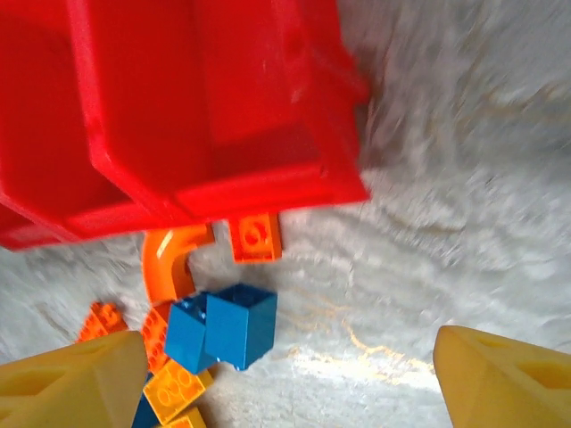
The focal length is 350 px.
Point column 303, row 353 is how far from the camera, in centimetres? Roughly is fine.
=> I'd say 22cm.
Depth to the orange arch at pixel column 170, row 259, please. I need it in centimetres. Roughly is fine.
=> 25cm from the camera.
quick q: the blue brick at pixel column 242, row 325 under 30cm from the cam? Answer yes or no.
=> Yes
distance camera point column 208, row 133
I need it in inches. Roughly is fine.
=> It's 9in away.
